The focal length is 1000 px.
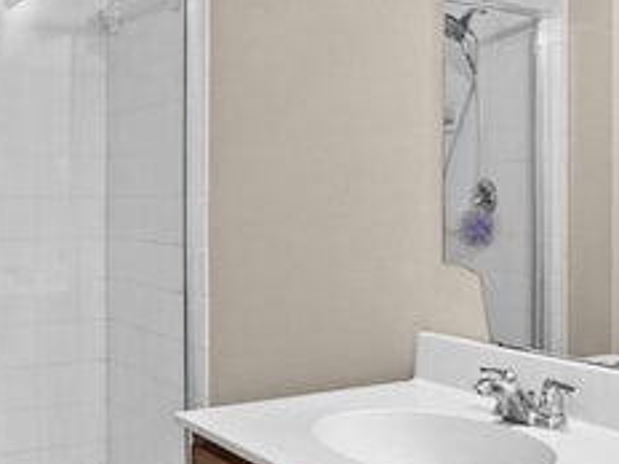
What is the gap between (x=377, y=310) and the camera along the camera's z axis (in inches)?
92.0

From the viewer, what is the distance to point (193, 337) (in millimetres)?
3135

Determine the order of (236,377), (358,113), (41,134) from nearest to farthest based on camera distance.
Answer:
(358,113) → (236,377) → (41,134)

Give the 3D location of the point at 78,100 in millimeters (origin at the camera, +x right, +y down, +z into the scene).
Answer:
(-803, -461, 3627)

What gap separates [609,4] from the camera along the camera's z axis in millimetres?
1734

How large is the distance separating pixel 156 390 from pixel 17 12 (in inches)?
52.2

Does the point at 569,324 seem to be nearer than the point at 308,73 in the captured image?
Yes

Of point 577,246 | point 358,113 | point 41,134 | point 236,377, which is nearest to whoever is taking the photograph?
point 577,246

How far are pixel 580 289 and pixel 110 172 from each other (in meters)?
2.16

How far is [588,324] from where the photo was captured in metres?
1.79

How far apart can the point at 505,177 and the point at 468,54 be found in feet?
0.93

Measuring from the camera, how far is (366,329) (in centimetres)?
236

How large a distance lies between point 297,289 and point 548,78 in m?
0.98

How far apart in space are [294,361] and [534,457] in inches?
43.2

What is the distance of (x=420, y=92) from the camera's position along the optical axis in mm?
2234

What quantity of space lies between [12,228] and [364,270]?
1.62 metres

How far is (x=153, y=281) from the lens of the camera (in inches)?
132

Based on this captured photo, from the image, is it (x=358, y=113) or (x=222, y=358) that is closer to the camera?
(x=358, y=113)

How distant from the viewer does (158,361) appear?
334 cm

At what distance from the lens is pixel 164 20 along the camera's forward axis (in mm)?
3255

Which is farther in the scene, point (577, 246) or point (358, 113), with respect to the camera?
point (358, 113)

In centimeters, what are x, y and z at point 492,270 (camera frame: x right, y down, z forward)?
(38, 8, 205)

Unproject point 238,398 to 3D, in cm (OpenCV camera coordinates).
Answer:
(-20, 48, 290)
